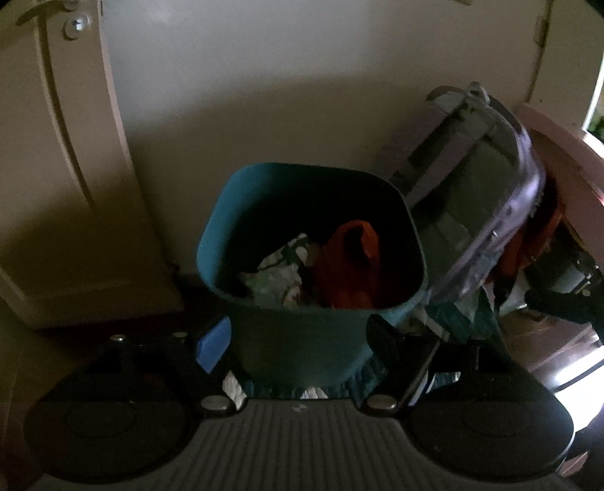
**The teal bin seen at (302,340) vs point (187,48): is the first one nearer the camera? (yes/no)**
Yes.

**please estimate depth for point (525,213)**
395 mm.

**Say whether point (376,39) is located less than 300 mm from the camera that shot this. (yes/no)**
No.

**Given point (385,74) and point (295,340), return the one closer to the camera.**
Point (295,340).

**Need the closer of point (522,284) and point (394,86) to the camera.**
Point (394,86).

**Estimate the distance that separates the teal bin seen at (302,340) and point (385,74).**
518 mm.

